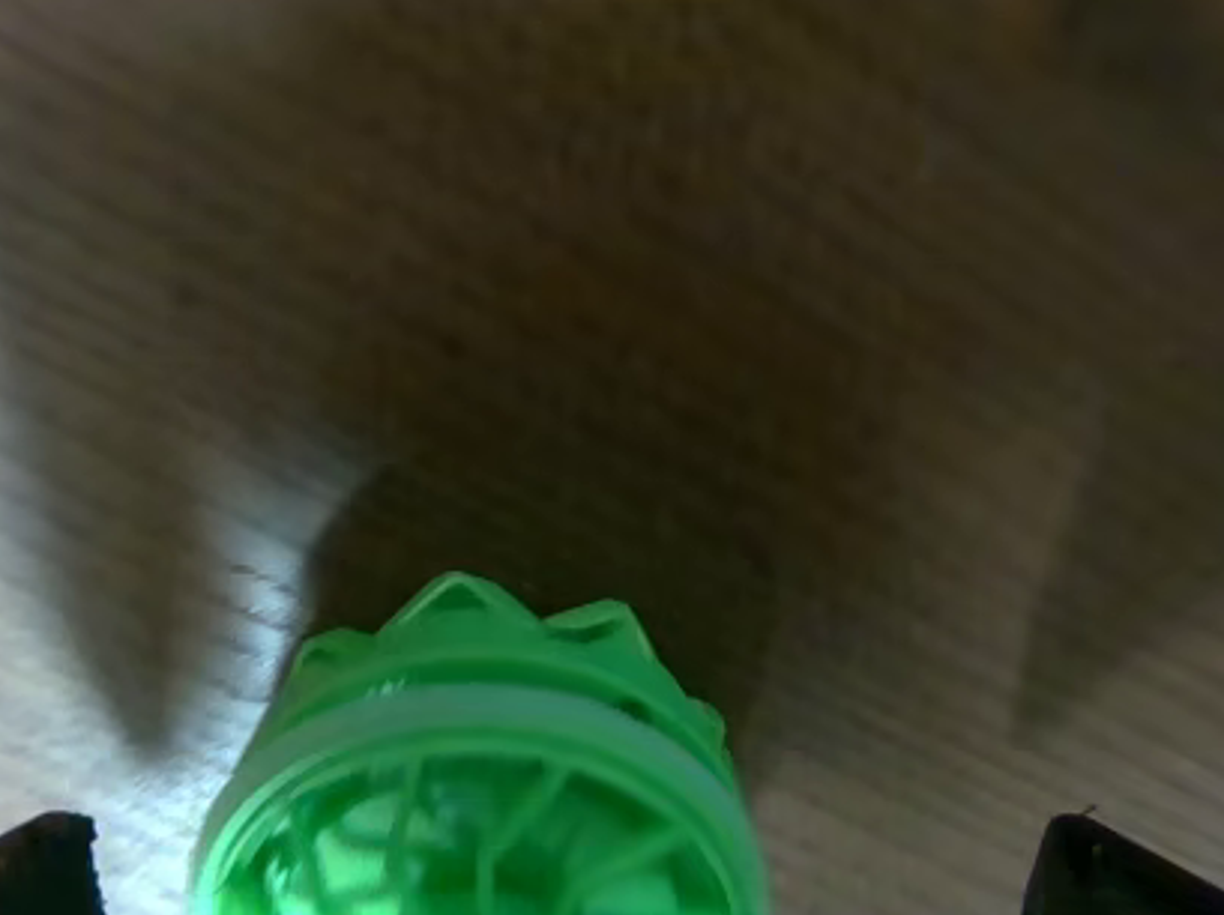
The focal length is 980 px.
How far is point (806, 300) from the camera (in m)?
0.088
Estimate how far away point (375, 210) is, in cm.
8.4
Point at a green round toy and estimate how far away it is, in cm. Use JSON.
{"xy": [477, 883], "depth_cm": 8.0}
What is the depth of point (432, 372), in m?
0.090
